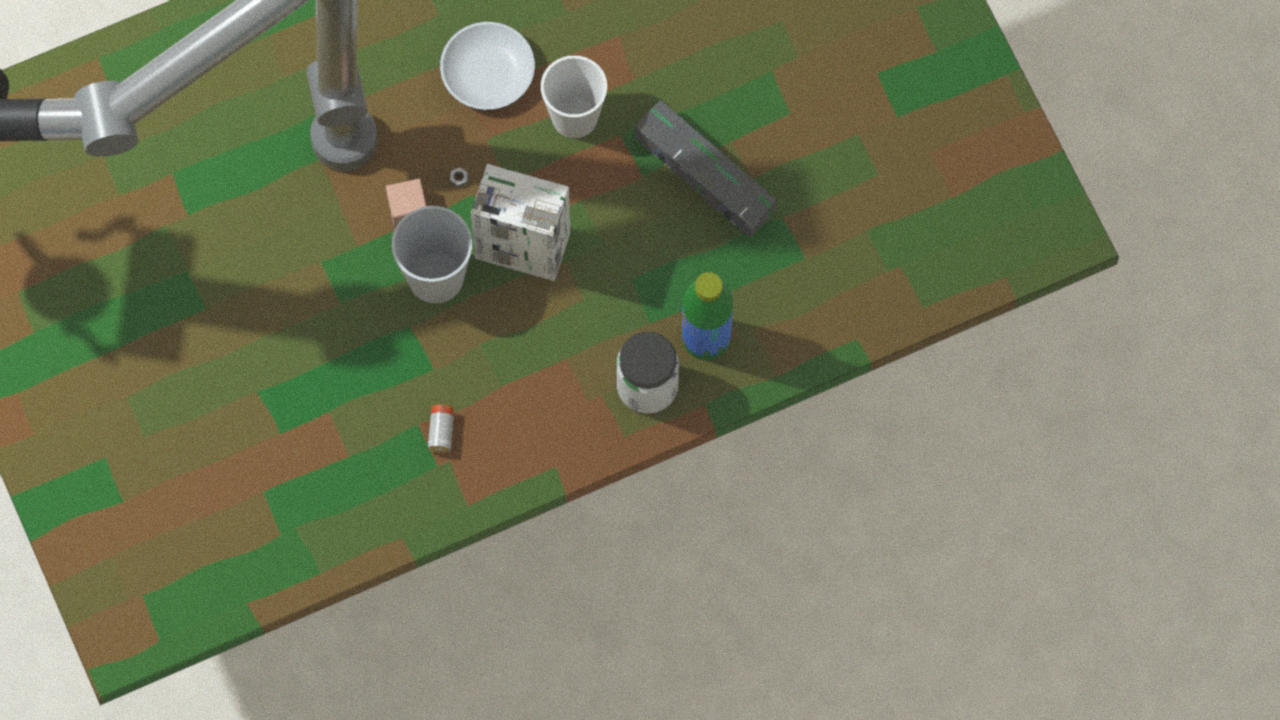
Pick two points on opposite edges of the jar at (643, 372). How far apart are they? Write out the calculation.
True span ≈ 6.9 cm
Endpoints: (617, 372), (678, 372)
Span in pixels = 678 − 617 = 61 px
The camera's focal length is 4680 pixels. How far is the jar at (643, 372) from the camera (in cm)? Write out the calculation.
Depth = focal length × true span ÷ span in pixels = 4680 × 6.9 ÷ 61 = 529.4 cm
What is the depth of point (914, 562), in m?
6.139
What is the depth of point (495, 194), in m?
5.295
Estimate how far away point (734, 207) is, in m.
5.414
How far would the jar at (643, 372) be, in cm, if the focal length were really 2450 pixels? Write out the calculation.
Depth = focal length × true span ÷ span in pixels = 2450 × 6.9 ÷ 61 = 277.1 cm
